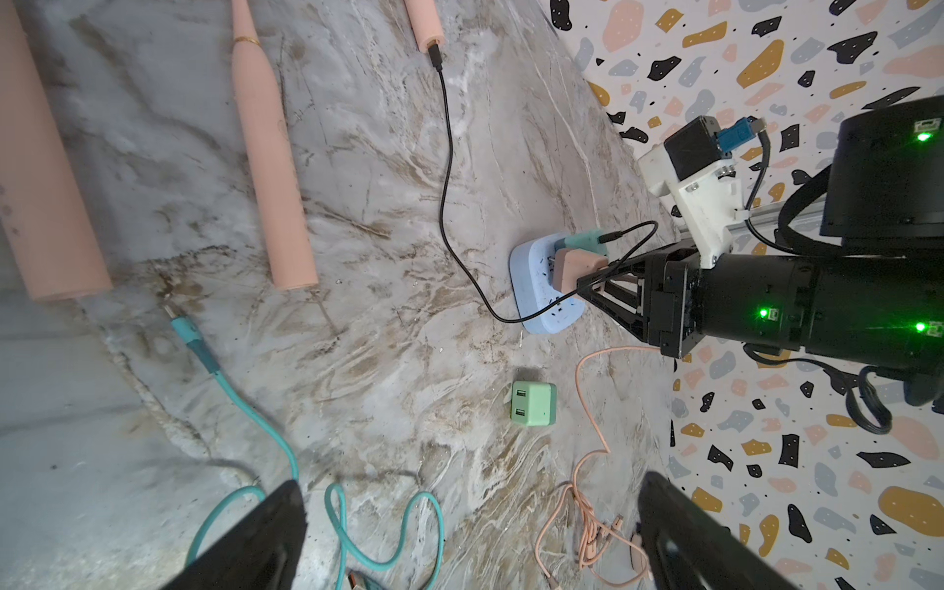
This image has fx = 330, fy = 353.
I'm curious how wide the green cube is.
0.048 meters.

